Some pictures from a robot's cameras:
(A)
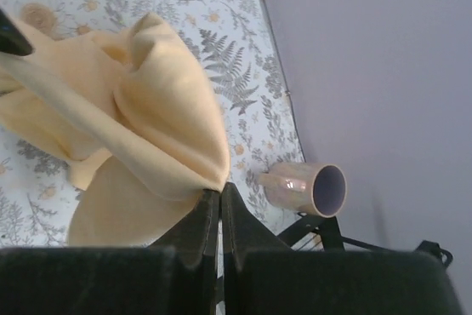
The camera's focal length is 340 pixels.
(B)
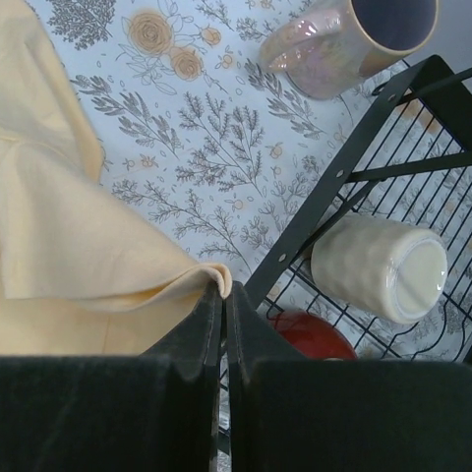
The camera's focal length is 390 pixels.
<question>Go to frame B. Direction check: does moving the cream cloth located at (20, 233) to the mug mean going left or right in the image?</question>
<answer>Right.</answer>
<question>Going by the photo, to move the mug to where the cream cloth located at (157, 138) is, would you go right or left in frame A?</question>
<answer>Left.</answer>
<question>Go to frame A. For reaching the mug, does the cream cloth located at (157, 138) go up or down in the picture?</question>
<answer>Down.</answer>
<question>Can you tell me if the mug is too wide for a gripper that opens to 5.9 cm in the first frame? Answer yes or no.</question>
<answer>Yes.</answer>
